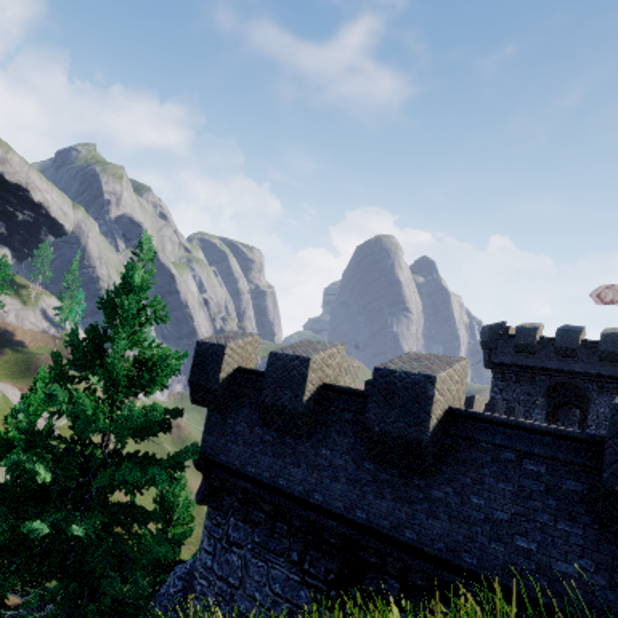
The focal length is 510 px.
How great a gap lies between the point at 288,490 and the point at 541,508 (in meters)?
5.28

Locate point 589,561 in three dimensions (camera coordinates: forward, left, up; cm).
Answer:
(811, -400, -367)

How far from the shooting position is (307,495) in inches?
452

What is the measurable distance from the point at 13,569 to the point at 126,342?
5.83m

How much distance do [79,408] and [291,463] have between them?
5.00 metres

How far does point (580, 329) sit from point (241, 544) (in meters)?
30.2

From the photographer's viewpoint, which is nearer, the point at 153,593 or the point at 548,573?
the point at 548,573

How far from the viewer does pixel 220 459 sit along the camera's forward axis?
1344cm

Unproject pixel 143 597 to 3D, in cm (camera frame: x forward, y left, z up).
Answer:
(2381, 798, -1382)

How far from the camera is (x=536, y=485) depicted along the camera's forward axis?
8.74 m

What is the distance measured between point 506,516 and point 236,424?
681 centimetres

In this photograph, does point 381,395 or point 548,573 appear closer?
point 548,573

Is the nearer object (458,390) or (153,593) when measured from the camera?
(458,390)

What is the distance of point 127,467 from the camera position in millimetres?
10724

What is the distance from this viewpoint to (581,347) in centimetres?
3610

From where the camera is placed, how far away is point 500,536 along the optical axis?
891 centimetres

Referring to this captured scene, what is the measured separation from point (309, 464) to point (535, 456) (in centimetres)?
472

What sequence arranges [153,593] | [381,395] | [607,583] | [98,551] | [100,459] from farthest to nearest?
[153,593], [100,459], [98,551], [381,395], [607,583]

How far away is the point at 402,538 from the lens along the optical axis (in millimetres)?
9868

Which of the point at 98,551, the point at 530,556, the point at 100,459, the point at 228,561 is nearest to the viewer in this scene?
the point at 530,556

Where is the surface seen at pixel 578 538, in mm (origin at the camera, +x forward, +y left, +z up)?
(8249, -3923, -3415)

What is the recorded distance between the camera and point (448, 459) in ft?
31.9

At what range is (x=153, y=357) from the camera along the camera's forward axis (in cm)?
1396
